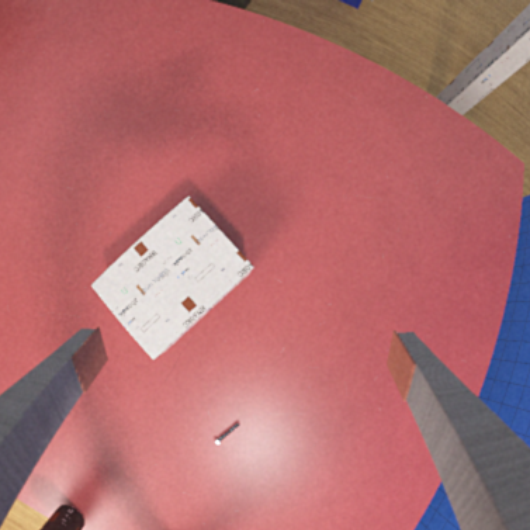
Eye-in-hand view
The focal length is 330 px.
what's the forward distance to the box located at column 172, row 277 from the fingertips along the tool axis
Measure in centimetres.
24.2 cm
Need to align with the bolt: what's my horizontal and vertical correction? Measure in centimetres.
left: 5.2 cm, down: 29.6 cm
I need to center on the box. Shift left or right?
left
